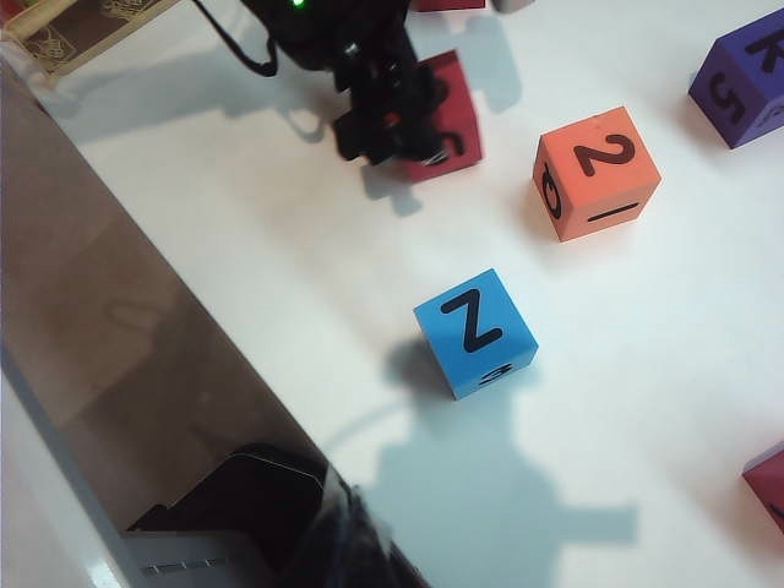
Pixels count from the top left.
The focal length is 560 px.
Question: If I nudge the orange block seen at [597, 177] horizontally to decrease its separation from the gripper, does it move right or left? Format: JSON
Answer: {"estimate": "left"}

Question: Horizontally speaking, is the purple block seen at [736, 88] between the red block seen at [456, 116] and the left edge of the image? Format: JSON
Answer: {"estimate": "no"}

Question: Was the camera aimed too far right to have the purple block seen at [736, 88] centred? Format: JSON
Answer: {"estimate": "no"}

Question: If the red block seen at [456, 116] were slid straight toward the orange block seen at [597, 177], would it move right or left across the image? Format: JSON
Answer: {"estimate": "right"}

